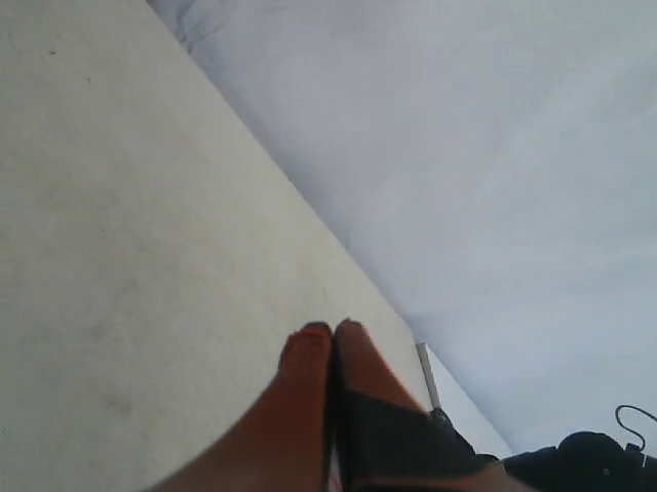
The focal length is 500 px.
**How far does the table at column 122, row 206 lie from the point of view of this shot?**
39.5 centimetres

**What is the distance between the camera and pixel column 642, row 21?**
69.5 centimetres

**Depth of pixel column 378, row 118 from the viewer?**
77.6 centimetres

**depth of pixel column 90, row 228**
35.3 centimetres

**Along the viewing direction, how far away is pixel column 207, row 212?**
51.5 centimetres

